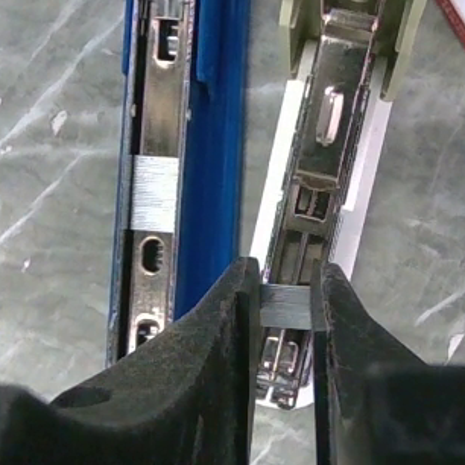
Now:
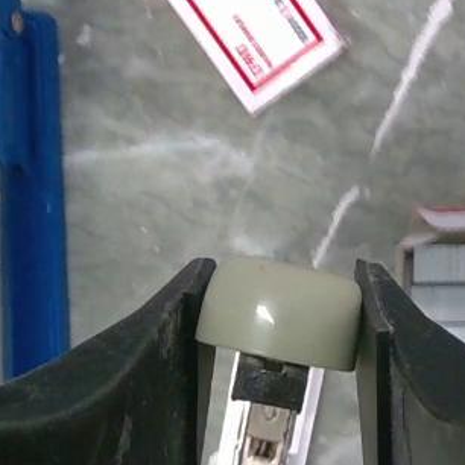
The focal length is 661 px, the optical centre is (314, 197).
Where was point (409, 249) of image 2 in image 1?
out of view
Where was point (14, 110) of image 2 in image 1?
[211, 23]
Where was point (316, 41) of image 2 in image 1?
out of view
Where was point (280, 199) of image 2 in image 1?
out of view
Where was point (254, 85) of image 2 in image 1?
out of view
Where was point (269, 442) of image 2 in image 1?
out of view
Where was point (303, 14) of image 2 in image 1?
out of view
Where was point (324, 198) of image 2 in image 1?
out of view
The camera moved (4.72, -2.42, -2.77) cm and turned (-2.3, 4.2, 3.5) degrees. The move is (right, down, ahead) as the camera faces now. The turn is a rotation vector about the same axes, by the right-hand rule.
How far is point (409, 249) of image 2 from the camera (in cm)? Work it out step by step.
Match in image 1: out of view, so can't triangulate
Depth ~ 22.1 cm
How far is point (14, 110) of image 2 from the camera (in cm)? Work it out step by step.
Match in image 1: (211, 23)
Lens distortion: small
Without the rotation = (211, 23) rotated by (2.3, -4.2, -3.5) degrees = (148, 0)
Parallax in x = 148 - 14 = 134 px
Pixels from centre = 148 - 314 = -166 px
Depth = (focal length * move right - pixels from centre * move ahead) / parallax = (661 * 4.72 - (-166) * (-2.77)) / 134 = (3119.92 - 459.82) / 134 = 2660.1 / 134 = 19.9 cm
